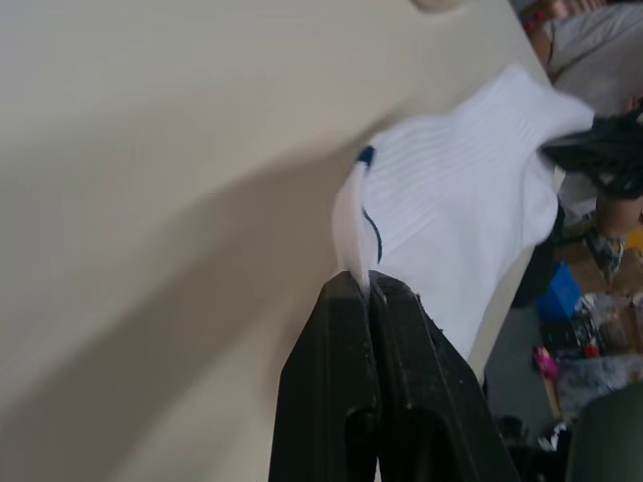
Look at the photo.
Query: Quick check: how far is pixel 399,169 from pixel 46,327, in cm?
Result: 12.1 cm
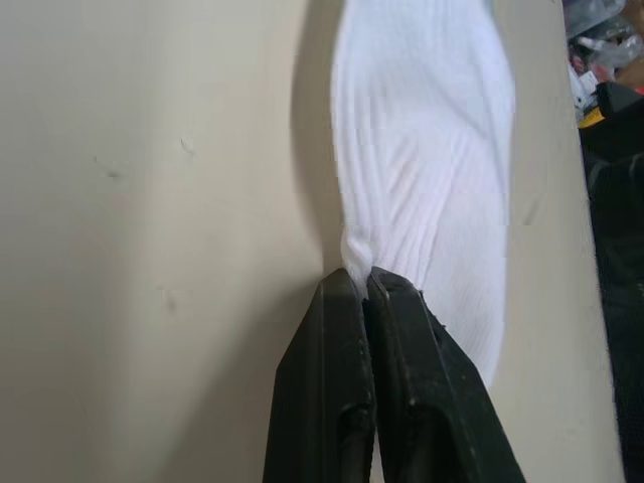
Query: Quick check: how far is pixel 371,134 from pixel 159,106, in cm?
Result: 5.0 cm
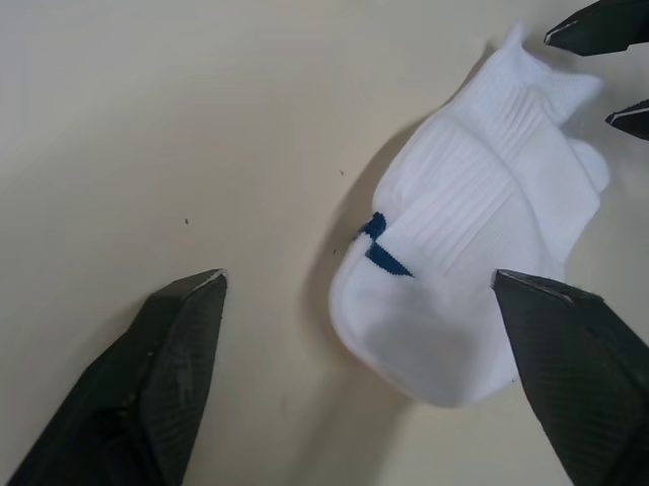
Query: Quick check: how far is pixel 299,292 from pixel 321,353, in cm?
Result: 1.7 cm
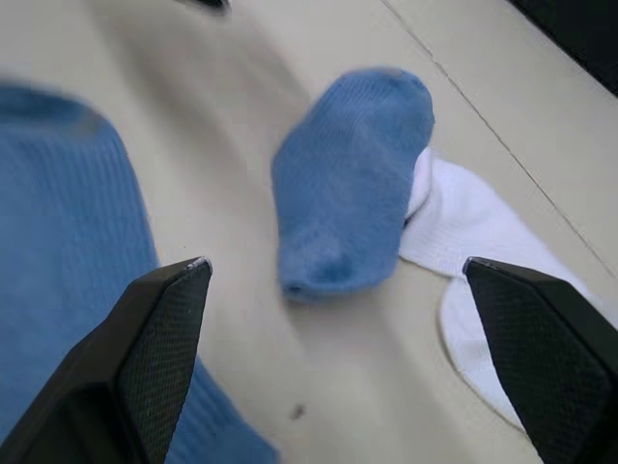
Query: Quick check: how far is pixel 240,186 from pixel 257,30, in cm?
Result: 12.0 cm
